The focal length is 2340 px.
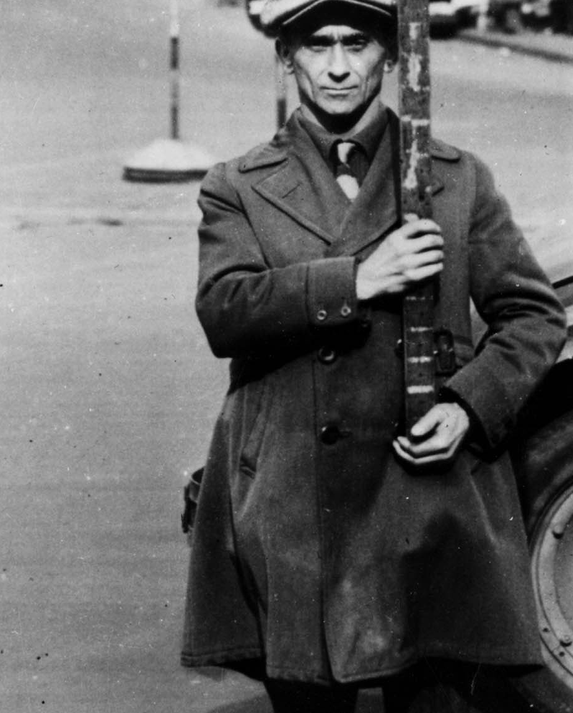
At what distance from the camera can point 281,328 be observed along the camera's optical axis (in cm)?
410

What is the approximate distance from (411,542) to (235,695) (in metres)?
1.95

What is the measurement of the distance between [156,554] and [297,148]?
3.08 meters

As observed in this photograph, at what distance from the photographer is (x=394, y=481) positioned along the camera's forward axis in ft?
13.7

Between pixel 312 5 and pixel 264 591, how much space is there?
1058 mm

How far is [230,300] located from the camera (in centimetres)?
415

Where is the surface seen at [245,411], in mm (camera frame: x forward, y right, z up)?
(4258, -74, -100)

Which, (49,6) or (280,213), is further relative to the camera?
(49,6)

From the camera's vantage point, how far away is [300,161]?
4258 mm

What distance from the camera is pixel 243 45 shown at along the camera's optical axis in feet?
83.0

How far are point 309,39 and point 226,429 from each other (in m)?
0.73

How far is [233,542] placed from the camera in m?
4.25

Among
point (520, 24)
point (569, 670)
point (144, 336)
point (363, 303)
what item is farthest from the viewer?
point (520, 24)

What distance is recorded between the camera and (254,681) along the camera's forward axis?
5903 millimetres

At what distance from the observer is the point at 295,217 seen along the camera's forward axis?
166 inches

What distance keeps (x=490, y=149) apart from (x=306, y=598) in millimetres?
12067

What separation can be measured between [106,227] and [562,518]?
838cm

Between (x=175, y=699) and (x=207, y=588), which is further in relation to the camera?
(x=175, y=699)

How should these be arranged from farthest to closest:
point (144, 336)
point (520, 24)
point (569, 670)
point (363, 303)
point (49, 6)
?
point (49, 6) > point (520, 24) > point (144, 336) > point (569, 670) > point (363, 303)

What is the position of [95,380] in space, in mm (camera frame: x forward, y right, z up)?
(9423, -764, -96)

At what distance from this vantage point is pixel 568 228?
5961 millimetres

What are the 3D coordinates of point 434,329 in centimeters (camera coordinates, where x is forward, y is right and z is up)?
(420, 27, 5)

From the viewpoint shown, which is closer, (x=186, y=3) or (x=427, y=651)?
(x=427, y=651)
